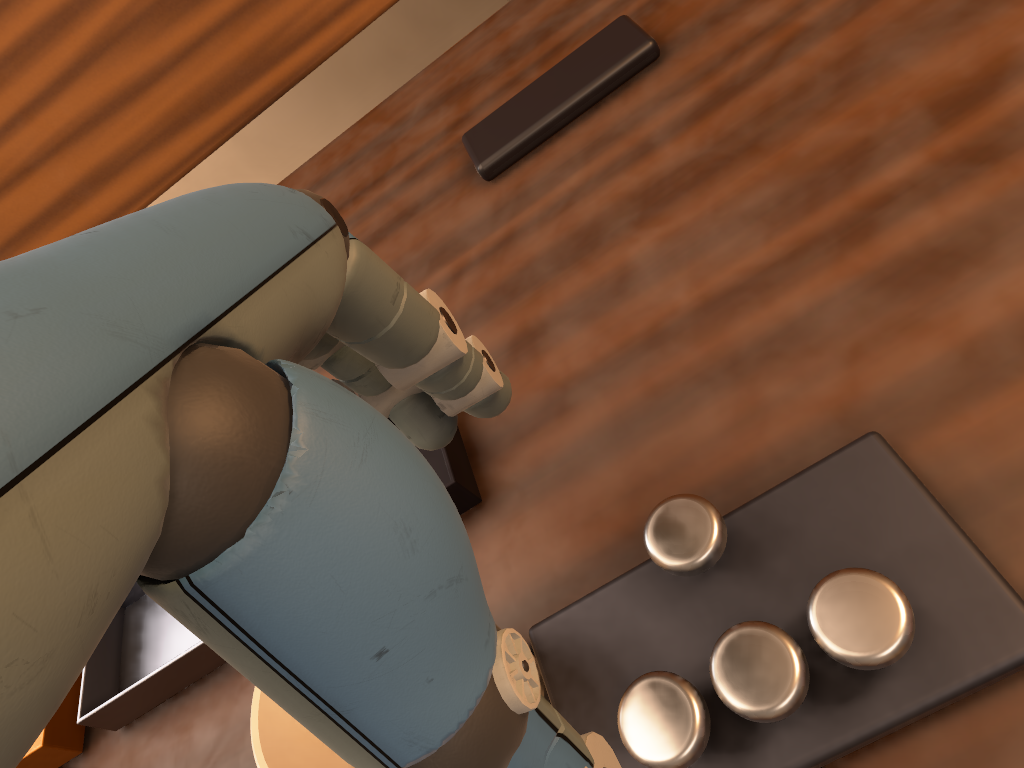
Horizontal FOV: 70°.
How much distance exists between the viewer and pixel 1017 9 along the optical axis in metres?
0.399

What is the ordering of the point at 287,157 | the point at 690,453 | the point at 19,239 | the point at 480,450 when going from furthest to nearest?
the point at 287,157 > the point at 19,239 > the point at 480,450 > the point at 690,453

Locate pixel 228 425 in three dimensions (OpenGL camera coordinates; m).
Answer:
(-0.042, -0.006, -0.108)

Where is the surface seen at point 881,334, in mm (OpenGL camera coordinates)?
(173, 23, -345)

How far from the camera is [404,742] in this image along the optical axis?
5.18 inches

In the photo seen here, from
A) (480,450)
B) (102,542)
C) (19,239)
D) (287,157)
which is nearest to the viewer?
(102,542)

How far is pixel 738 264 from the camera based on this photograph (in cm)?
40.8

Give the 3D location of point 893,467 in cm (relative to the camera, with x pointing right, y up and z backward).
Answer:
(15.4, -3.4, -29.6)

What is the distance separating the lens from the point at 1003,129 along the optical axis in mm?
366

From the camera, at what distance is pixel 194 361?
0.369 feet

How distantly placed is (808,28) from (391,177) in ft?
1.152

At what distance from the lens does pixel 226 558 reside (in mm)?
109

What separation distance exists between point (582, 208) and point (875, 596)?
12.70 inches

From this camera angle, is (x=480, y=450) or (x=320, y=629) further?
(x=480, y=450)

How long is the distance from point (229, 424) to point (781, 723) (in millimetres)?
246

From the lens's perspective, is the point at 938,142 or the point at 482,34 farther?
the point at 482,34

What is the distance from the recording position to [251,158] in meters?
2.003

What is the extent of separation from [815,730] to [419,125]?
0.582 meters

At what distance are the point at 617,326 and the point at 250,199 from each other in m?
0.296

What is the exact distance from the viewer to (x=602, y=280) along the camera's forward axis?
1.494 feet

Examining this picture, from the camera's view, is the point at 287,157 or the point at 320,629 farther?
the point at 287,157

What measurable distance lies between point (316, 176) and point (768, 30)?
1.436 ft

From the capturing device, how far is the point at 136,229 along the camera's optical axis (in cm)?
12.5
